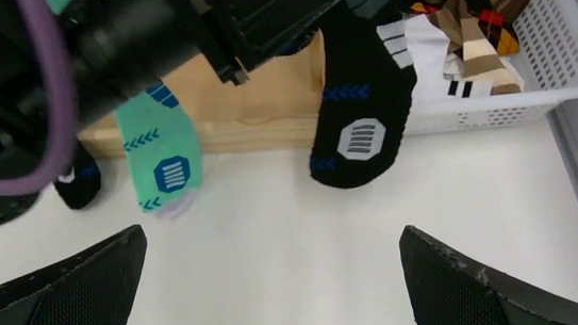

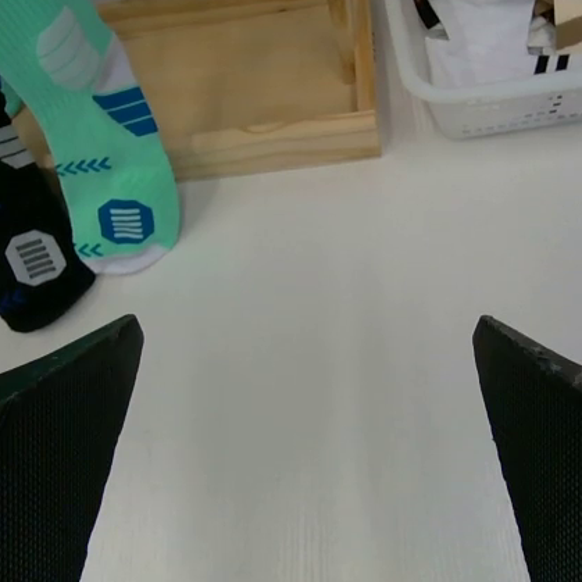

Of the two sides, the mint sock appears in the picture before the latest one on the left.
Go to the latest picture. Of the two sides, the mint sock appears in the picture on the left.
